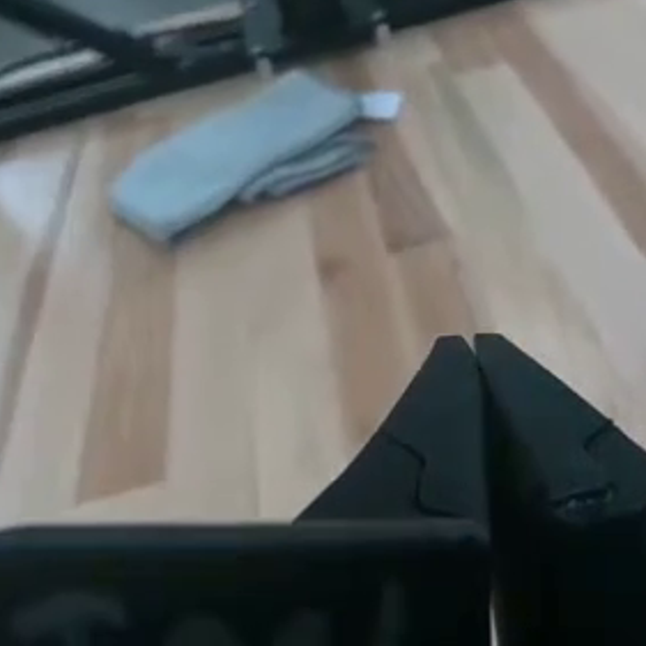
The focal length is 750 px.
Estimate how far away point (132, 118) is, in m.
0.646
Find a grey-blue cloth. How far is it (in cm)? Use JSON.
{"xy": [270, 148], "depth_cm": 51.7}
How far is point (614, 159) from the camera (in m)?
0.464
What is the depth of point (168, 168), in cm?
52.0
